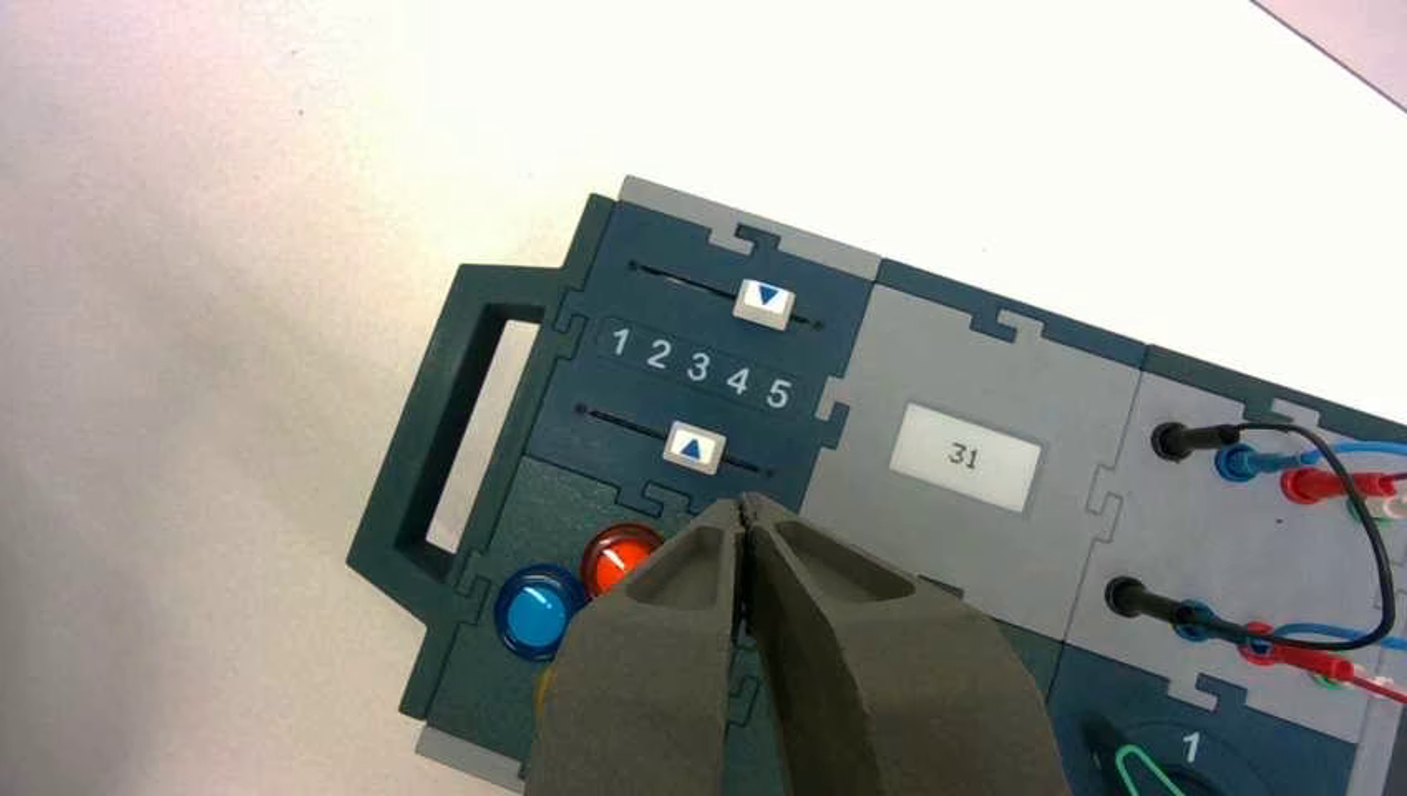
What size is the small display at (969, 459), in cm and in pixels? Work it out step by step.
True size ≈ 4.8 cm
Edge pixels: (898, 436), (1032, 480)
Size in the image = √((1032 - 898)² + (480 - 436)²) = 141 px
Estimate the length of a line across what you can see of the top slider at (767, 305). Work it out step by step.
True size ≈ 1.9 cm
Edge pixels: (737, 295), (791, 313)
Size in the image = √((791 - 737)² + (313 - 295)²) = 57 px
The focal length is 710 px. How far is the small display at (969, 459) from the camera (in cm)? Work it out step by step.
Distance from the camera = focal length × true size / size in the image = 710 × 4.8 / 141 = 24.2 cm
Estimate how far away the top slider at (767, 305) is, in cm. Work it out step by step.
Distance from the camera = focal length × true size / size in the image = 710 × 1.9 / 57 = 23.7 cm
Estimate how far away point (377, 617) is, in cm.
33.2
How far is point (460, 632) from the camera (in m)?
0.244
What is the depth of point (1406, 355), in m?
0.325
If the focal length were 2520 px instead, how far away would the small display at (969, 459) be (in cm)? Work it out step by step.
Distance from the camera = focal length × true size / size in the image = 2520 × 4.8 / 141 = 85.8 cm
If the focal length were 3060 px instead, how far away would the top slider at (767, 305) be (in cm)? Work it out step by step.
Distance from the camera = focal length × true size / size in the image = 3060 × 1.9 / 57 = 102.0 cm
